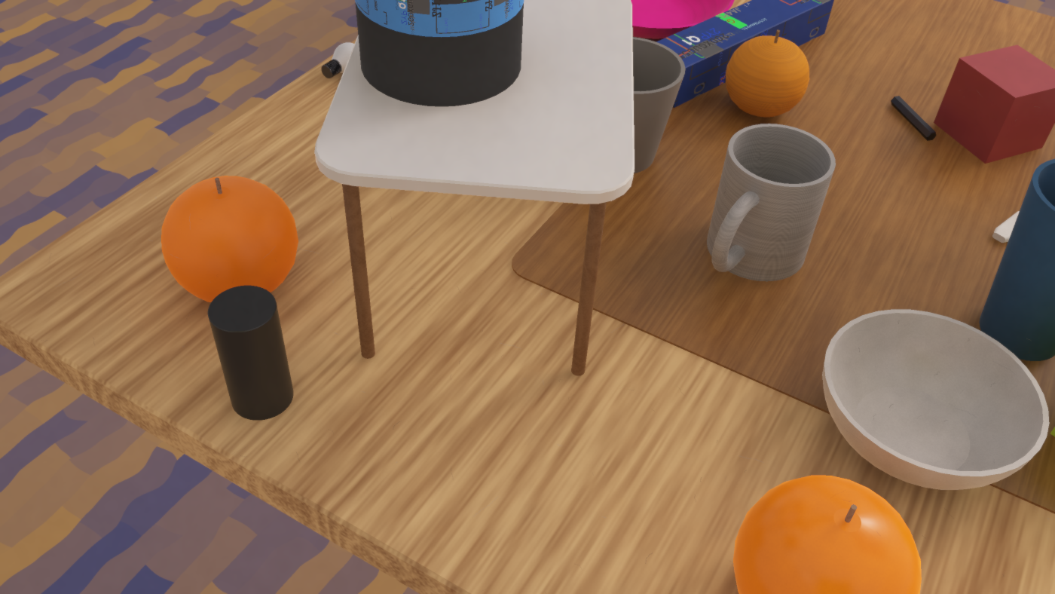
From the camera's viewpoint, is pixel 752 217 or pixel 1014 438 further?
pixel 752 217

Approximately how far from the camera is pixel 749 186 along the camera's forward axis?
0.594 meters

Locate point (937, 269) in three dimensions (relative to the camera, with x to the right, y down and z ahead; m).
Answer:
(0.278, -0.019, 0.653)

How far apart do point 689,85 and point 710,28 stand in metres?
0.064

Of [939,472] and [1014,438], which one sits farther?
[1014,438]

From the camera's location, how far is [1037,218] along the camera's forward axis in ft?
1.763

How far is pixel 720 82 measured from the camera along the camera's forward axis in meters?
0.805

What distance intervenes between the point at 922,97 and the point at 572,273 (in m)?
0.380

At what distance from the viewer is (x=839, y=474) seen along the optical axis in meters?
0.530

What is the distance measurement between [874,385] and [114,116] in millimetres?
1983

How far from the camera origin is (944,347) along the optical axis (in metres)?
0.564

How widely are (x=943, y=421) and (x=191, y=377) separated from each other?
433mm

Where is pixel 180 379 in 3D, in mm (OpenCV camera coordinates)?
(-200, 48, 557)

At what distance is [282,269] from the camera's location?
0.580 meters

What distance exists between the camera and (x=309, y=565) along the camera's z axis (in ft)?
4.509

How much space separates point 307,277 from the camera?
24.52 inches

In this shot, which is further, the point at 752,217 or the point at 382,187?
the point at 752,217

